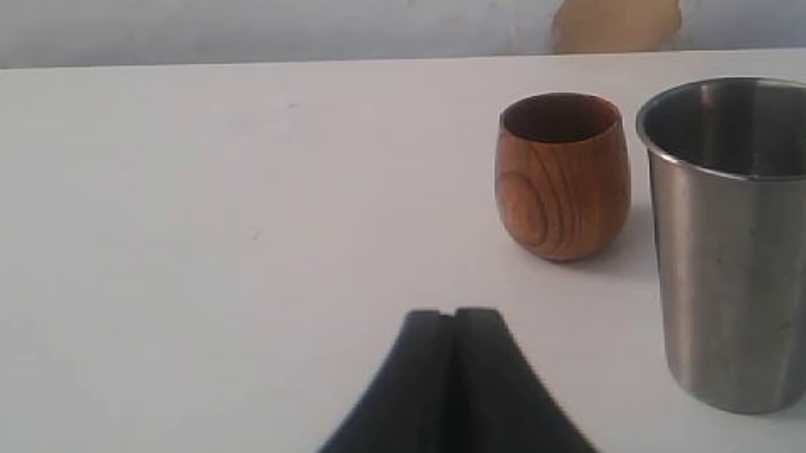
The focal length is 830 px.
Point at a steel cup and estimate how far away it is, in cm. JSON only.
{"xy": [752, 241], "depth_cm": 30.4}
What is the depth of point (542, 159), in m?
0.42
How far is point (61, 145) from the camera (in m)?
0.64
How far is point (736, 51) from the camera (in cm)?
71.1
